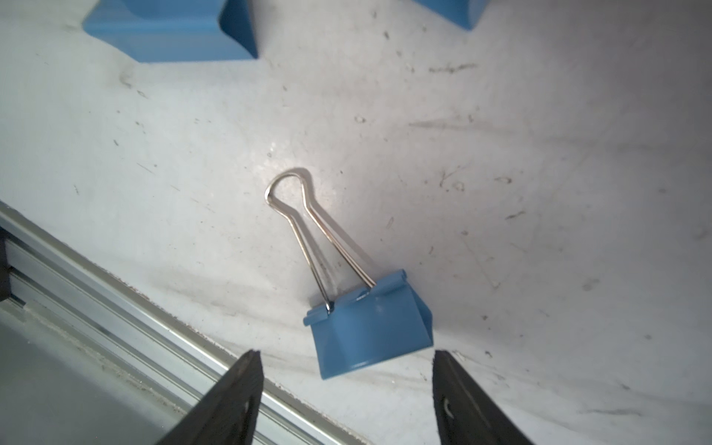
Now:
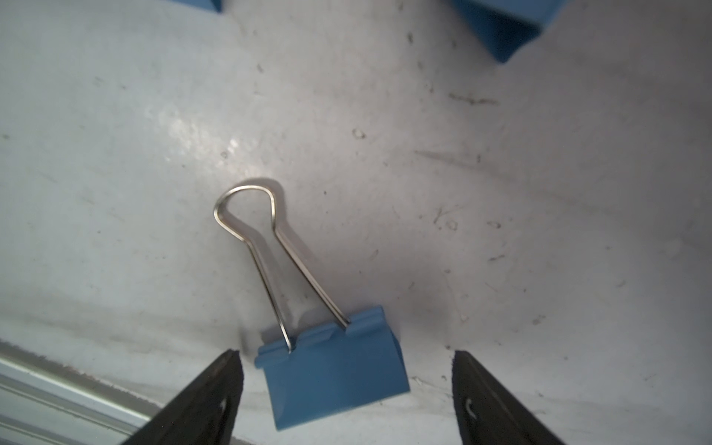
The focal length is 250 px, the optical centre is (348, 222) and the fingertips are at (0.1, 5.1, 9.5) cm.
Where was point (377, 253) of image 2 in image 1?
[392, 220]
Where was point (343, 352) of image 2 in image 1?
[371, 311]
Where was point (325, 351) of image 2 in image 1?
[357, 311]
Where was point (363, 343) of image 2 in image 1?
[387, 302]
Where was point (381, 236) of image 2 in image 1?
[393, 204]
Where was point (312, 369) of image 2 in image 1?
[348, 328]
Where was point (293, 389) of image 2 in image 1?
[333, 344]
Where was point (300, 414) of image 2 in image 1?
[340, 365]
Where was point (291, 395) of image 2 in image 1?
[331, 349]
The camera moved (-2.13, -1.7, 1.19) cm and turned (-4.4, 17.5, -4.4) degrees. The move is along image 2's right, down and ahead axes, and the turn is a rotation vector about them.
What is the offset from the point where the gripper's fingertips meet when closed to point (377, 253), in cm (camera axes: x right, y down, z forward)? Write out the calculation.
Match in image 1: (392, 220)
Lens distortion: small
With the camera's turn undone = (392, 220) rotated by (4.4, -17.5, 4.4) degrees = (316, 201)
Disparity in x = 316 - 377 = -61 px
Pixels from centre = 316 - 348 = -32 px
Depth = (focal length × move right - pixels from centre × move ahead) / disparity = (250 × (-2.13) - (-32) × 1.19) / (-61) = (-532.5 - (-38.08)) / (-61) = -494.42 / (-61) = 8.1 cm
Right of the camera = (x - centre x) × depth / focal length = (377 - 348) × 8.1 / 250 = 0.9 cm
Down from the camera = (y - centre y) × depth / focal length = (253 - 222) × 8.1 / 250 = 1.0 cm
Offset = (right, down, depth) - fingertips = (0.9, 1.0, 8.1) - (0.1, 5.1, 9.5) = (0.8, -4.1, -1.4) cm
If I closed now, would that point be between the fingertips? no
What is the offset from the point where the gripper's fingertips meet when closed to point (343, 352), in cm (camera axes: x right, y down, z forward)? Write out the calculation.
Match in image 1: (371, 311)
Lens distortion: small
With the camera's turn undone = (371, 311) rotated by (4.4, -17.5, 4.4) degrees = (288, 290)
Disparity in y = 290 - 352 = -62 px
Pixels from centre = 290 - 222 = 68 px
Depth = (focal length × move down - pixels from centre × move ahead) / disparity = (250 × (-1.7) - 68 × 1.19) / (-62) = (-425 - 80.92) / (-62) = -505.92 / (-62) = 8.2 cm
Right of the camera ≈ -0.2 cm
Down from the camera ≈ 4.0 cm
Offset = (right, down, depth) - fingertips = (-0.2, 4.0, 8.2) - (0.1, 5.1, 9.5) = (-0.3, -1.1, -1.3) cm
If I closed now, would that point be between the fingertips? maybe
